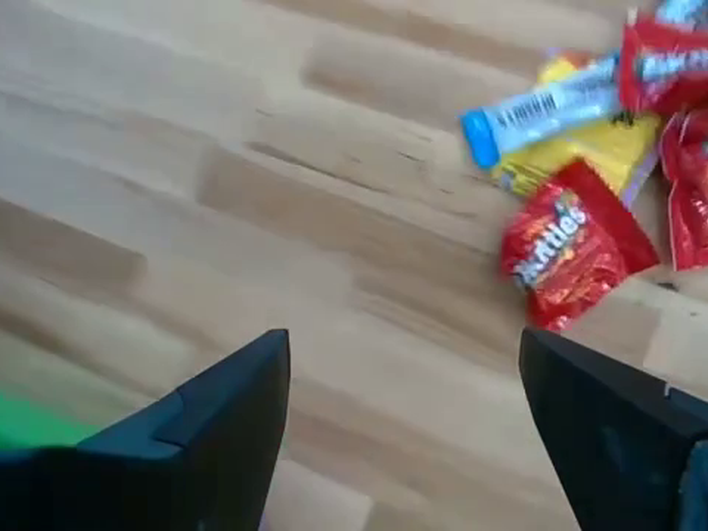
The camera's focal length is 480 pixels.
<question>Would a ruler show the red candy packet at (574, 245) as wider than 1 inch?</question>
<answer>Yes.</answer>
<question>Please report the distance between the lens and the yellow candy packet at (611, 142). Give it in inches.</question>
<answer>10</answer>
